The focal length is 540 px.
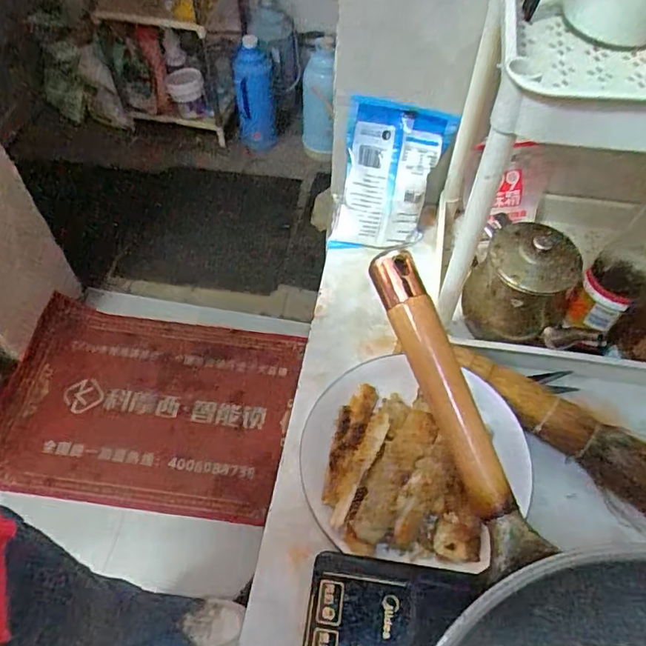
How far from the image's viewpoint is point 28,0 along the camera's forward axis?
1514mm

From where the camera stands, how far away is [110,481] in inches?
46.88

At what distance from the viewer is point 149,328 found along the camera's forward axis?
1.426 m

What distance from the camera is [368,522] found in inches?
16.72

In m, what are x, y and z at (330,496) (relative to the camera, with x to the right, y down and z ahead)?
(0.006, 0.145, 0.447)

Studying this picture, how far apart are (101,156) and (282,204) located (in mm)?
670

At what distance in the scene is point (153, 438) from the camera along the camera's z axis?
4.105 ft

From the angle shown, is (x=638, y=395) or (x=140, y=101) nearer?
(x=638, y=395)

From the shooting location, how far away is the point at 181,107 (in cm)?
180.9

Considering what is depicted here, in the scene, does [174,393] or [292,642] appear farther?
[174,393]

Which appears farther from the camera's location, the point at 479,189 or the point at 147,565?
the point at 147,565

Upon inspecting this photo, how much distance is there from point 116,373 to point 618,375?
1.153m

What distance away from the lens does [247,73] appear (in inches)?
64.87

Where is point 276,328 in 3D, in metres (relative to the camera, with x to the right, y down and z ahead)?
(-0.126, 0.015, 1.456)

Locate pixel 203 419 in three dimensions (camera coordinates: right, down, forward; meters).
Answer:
(-0.285, 0.231, 1.279)

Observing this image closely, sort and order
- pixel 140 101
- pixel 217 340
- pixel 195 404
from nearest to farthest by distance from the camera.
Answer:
pixel 195 404 → pixel 217 340 → pixel 140 101

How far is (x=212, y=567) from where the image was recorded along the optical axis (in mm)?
1100

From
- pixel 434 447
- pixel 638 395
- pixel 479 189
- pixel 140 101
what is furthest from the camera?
pixel 140 101

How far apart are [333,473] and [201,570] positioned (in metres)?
0.782

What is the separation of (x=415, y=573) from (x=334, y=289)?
1.008 feet

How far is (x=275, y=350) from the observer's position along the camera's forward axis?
4.583 feet

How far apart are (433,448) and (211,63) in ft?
4.999

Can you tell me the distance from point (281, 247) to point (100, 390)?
76.1cm
